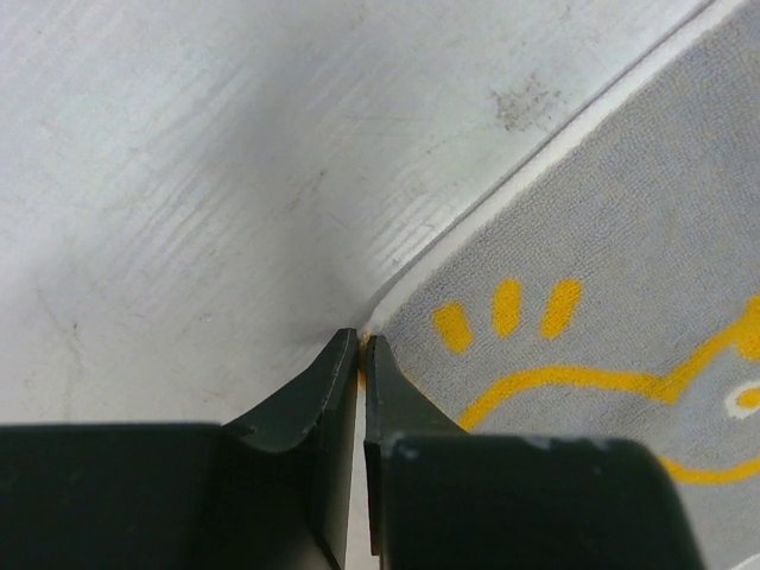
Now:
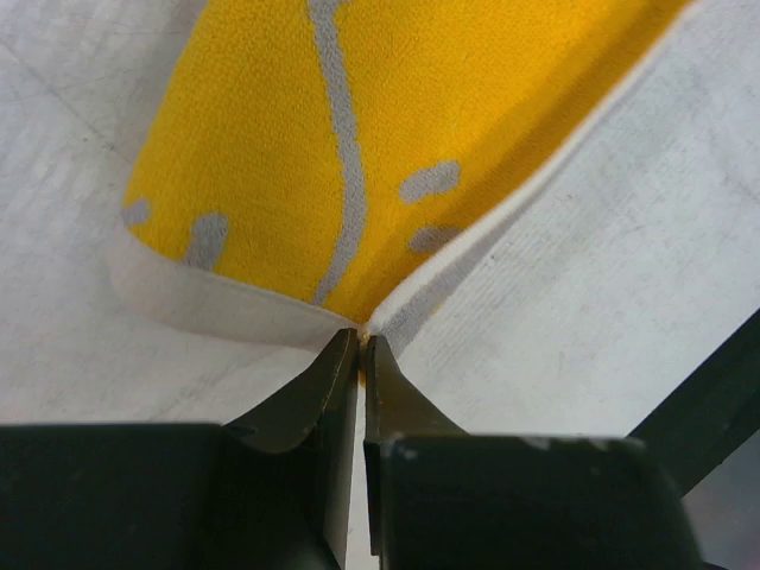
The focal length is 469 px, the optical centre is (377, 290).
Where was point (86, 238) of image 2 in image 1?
hidden
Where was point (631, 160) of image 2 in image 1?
out of view
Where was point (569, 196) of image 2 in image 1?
out of view
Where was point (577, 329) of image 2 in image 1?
out of view
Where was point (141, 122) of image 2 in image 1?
hidden
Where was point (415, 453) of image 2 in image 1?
on the gripper
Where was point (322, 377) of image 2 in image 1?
on the gripper
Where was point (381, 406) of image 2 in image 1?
on the gripper
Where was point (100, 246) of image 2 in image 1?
hidden
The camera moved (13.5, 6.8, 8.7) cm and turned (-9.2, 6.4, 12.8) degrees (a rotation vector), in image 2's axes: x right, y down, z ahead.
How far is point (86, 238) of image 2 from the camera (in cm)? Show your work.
In image 1: hidden, so can't triangulate
Estimated depth ≈ 13.0 cm
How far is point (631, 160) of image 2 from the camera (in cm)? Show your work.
In image 1: out of view, so can't triangulate
Estimated depth ≈ 18.1 cm
